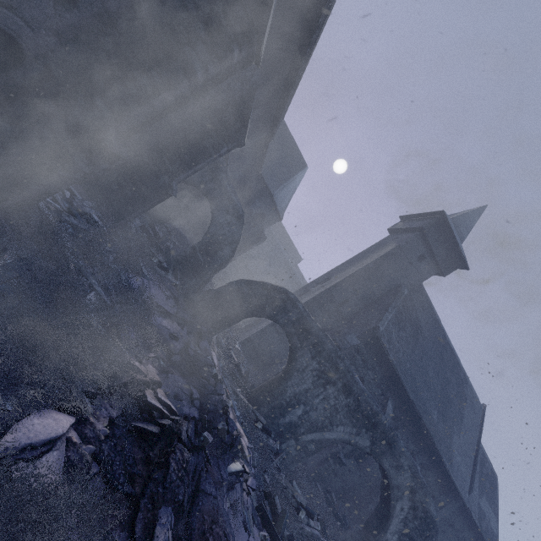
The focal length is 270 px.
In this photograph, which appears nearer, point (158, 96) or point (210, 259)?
point (158, 96)

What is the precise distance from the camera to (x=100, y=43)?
3.96 meters

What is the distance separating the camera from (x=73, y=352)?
3697 millimetres

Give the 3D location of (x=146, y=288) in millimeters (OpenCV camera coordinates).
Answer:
(-3484, 511, 7609)

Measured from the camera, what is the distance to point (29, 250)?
4.26 metres

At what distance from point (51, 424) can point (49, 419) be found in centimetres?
8

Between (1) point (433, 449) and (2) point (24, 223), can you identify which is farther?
(1) point (433, 449)

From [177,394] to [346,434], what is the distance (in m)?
8.30

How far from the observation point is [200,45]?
411 cm

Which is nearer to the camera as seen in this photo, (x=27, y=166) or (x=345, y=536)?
(x=27, y=166)

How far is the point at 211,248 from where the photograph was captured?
36.6 ft

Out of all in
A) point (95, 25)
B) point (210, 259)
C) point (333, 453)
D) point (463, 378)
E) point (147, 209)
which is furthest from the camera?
point (463, 378)

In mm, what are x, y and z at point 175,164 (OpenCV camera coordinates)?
(-2906, -3242, 8266)

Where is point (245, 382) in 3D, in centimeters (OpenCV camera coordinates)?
(-104, 469, 1132)

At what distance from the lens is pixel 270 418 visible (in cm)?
1048

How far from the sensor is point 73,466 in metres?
3.05

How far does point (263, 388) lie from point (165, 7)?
1101 cm

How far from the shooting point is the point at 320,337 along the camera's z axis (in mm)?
10578

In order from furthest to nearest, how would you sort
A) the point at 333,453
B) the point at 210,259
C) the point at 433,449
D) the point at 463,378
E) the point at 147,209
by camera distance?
the point at 463,378, the point at 433,449, the point at 333,453, the point at 210,259, the point at 147,209

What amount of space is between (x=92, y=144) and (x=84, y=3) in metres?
1.72

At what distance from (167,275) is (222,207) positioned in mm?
3564

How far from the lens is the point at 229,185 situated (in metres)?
11.5

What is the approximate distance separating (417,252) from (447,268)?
7.85ft
